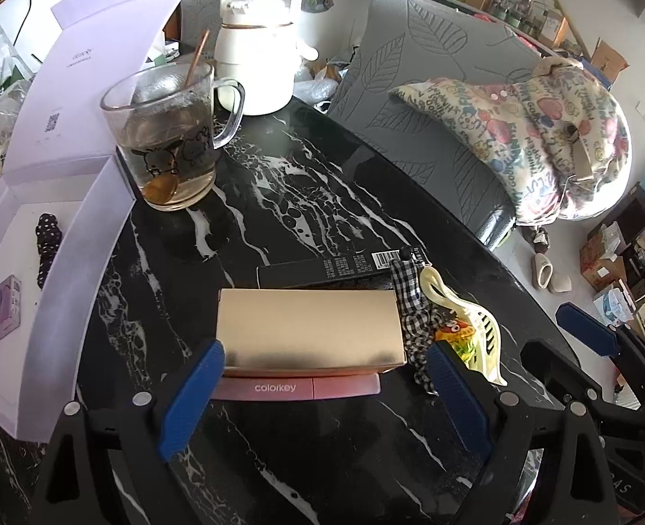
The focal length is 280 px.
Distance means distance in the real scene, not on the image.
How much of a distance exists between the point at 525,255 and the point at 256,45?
1.632m

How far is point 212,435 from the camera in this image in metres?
0.133

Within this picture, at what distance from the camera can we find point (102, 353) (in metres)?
0.143

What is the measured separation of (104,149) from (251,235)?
15.3 cm

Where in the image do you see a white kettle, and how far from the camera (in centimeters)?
(257, 62), 23.6 centimeters

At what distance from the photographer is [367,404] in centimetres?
15.7

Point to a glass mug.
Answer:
[166, 138]

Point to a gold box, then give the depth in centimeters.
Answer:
[308,327], 14.0 centimeters

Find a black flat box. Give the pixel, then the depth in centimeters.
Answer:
[324, 269], 17.4 centimeters

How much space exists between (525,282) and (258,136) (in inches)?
57.81

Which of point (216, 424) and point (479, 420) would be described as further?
point (216, 424)

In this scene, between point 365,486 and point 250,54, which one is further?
point 250,54

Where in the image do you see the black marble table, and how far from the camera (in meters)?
(278,193), 0.239 meters

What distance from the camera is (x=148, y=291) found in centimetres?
17.4

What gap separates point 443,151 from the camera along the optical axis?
378 mm

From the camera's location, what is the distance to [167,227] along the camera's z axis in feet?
0.670

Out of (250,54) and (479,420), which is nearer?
(479,420)

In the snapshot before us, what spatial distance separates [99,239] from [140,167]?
66mm

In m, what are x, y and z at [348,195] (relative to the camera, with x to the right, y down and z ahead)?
(0.024, -0.062, 0.250)

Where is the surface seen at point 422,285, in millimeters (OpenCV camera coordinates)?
(60, 14, 160)

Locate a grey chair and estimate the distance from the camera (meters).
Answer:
[407, 71], 0.371 meters

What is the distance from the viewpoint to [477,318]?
0.150 m

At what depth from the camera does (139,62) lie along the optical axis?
0.159m
